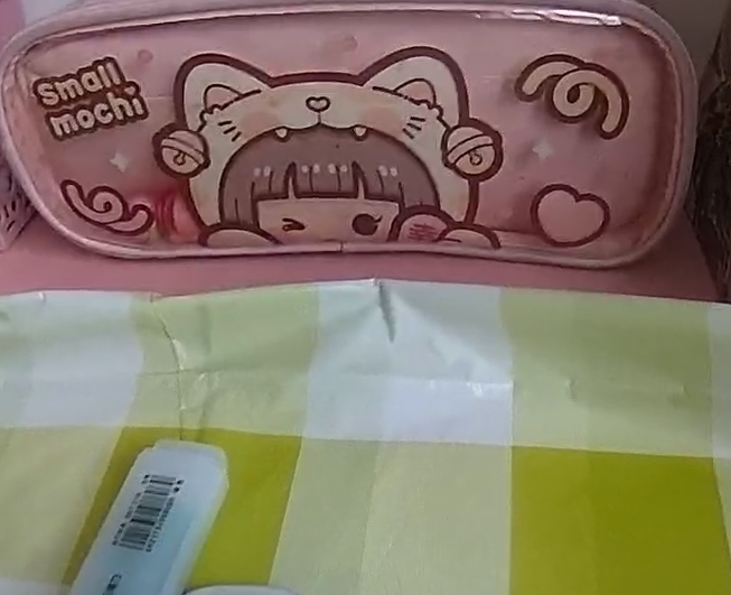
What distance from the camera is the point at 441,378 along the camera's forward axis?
22.7 centimetres

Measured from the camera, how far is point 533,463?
0.677 feet

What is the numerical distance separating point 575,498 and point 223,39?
0.156 metres

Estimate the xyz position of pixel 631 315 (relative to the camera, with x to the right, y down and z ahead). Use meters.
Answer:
(0.065, 0.002, 0.198)

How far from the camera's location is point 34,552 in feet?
0.634

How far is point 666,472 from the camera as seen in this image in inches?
7.92

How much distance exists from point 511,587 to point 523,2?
0.508 feet

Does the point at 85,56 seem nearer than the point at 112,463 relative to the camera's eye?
No

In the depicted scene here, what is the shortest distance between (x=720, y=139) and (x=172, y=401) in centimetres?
20.9

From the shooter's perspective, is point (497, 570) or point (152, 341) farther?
point (152, 341)

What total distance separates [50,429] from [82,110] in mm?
102

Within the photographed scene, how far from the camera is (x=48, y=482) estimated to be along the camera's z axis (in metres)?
0.212

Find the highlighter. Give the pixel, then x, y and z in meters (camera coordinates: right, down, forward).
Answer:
[132,567], at (-0.052, 0.059, 0.173)

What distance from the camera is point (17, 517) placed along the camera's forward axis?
20.3cm

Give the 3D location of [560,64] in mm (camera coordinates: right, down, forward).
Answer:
(56, -69, 231)

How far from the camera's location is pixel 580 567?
0.180m

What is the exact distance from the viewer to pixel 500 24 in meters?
0.225

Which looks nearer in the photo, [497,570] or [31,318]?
[497,570]
